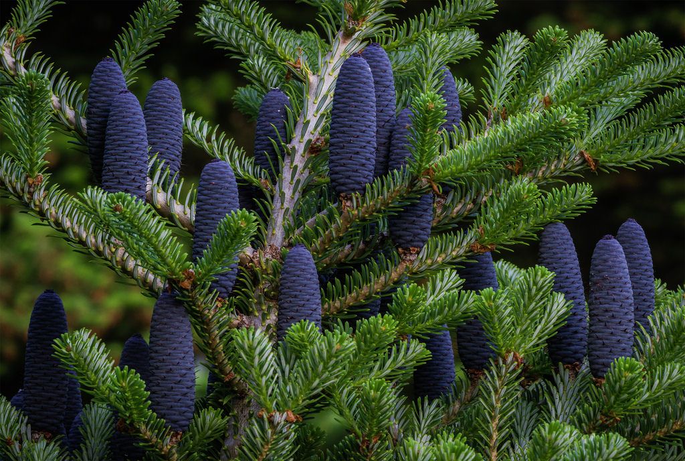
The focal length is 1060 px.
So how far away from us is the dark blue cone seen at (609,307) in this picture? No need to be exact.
About 0.54 metres.
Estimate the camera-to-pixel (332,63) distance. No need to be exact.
The camera is 0.61 metres from pixel (332,63).
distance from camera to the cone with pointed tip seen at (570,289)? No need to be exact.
Approximately 0.57 metres.
